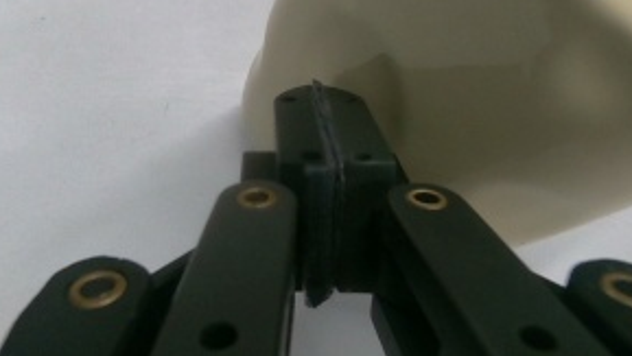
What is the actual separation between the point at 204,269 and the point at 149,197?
0.276 feet

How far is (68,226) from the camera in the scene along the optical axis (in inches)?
5.11

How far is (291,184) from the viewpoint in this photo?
87mm

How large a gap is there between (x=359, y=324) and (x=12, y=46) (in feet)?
0.462

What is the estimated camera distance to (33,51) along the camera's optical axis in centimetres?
14.7

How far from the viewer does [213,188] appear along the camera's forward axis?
14.8 cm

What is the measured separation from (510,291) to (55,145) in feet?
0.425

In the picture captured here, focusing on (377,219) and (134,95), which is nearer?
(377,219)

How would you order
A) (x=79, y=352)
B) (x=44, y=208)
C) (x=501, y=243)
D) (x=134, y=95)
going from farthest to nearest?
1. (x=134, y=95)
2. (x=44, y=208)
3. (x=501, y=243)
4. (x=79, y=352)

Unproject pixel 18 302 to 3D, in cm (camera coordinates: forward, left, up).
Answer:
(11.9, 7.8, -3.3)

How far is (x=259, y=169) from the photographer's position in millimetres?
96

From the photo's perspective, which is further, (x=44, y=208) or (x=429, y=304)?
(x=44, y=208)

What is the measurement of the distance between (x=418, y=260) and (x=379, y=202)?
0.75 inches

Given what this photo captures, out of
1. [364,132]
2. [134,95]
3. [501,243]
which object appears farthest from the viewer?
[134,95]

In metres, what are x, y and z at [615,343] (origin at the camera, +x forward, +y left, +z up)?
(0.061, -0.037, -0.020)

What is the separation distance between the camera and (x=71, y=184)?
13.5cm

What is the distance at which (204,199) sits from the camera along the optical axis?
146 millimetres

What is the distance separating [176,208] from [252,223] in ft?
0.245

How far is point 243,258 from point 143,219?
0.081 m

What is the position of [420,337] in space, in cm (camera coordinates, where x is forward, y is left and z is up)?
(7.8, -1.7, -2.6)

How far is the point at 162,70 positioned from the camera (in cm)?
15.9

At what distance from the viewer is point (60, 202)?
132mm

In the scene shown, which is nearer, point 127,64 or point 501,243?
point 501,243
